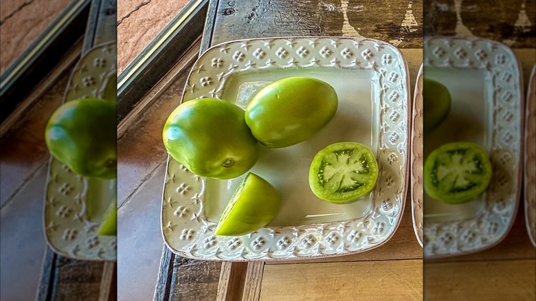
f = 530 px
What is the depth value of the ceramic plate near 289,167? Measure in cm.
46.0 centimeters
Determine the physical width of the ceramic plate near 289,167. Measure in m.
0.224 meters
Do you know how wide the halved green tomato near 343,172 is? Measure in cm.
5.9 centimeters
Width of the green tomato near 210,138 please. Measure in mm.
64 millimeters
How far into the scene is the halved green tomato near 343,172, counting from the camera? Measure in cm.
44.4 centimeters
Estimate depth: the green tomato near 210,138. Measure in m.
0.426 meters
